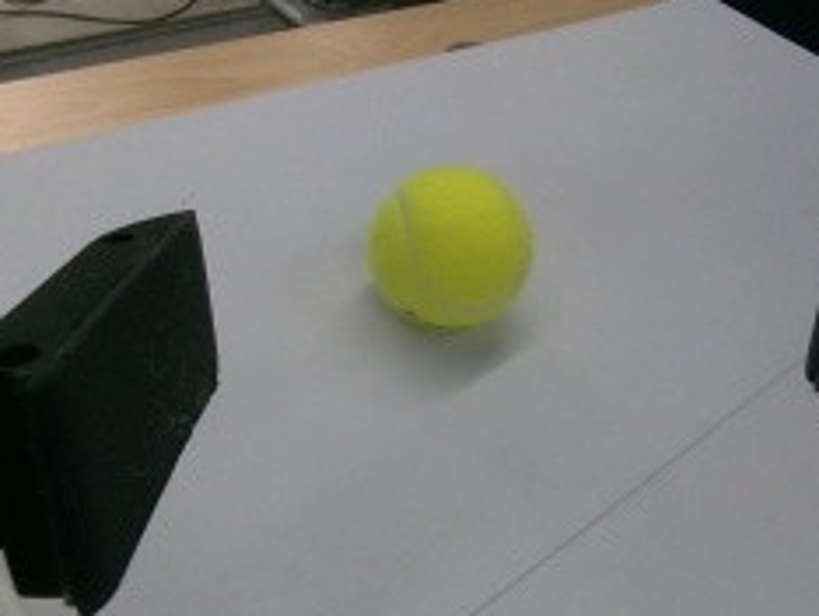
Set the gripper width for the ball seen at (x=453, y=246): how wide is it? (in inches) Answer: 2.5 inches
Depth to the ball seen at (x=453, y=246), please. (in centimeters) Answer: 28.3 centimeters
